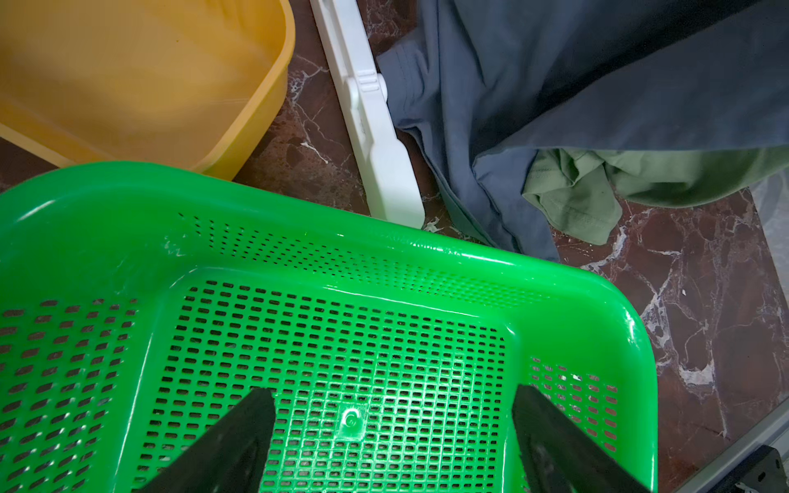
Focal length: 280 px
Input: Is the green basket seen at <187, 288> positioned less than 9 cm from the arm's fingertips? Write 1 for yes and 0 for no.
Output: 0
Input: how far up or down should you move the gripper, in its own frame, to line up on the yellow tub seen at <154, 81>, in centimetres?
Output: up by 9.8
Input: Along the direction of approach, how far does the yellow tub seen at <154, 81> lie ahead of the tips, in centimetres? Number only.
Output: 18.0
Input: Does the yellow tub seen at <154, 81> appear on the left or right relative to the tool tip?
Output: left
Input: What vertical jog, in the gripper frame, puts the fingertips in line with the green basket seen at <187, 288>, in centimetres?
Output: down by 3.0
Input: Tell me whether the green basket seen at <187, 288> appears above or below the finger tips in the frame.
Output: above
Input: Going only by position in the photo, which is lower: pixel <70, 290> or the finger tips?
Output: the finger tips
